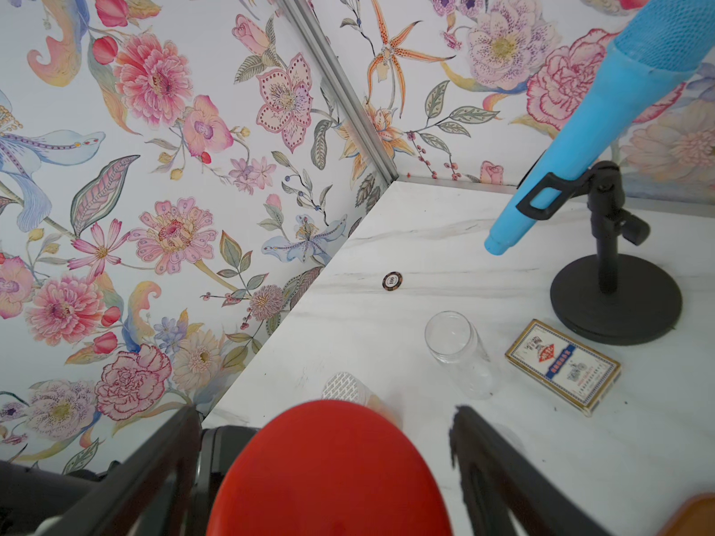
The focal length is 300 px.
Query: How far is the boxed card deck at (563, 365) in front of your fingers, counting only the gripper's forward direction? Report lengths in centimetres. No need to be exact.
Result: Approximately 19 centimetres.
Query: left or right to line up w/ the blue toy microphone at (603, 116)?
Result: Right.
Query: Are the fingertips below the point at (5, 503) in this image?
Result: No.
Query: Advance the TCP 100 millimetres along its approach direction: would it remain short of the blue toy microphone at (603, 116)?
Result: Yes.
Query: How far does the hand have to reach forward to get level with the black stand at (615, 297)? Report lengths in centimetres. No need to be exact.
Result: Approximately 23 centimetres.
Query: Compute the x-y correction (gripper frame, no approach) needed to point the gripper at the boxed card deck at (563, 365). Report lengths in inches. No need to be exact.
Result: Right: 10 inches / down: 6 inches.
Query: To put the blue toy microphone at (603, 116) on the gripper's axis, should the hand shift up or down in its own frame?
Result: Up.
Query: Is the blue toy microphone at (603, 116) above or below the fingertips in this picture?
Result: Above.
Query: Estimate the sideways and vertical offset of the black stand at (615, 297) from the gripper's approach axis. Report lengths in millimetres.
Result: Right: 333 millimetres / down: 106 millimetres.
